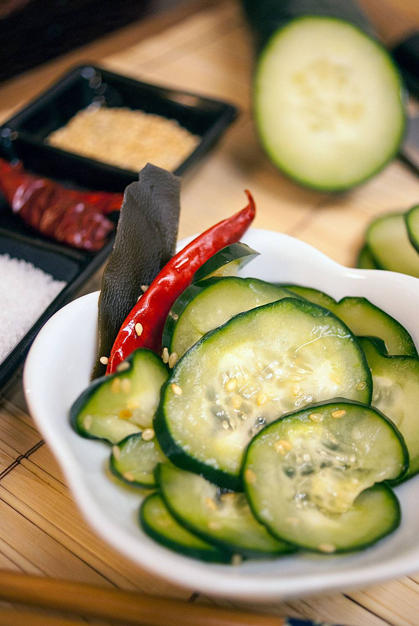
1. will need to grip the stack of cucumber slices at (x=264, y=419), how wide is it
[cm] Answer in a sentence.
It's about 6.6 centimetres across.
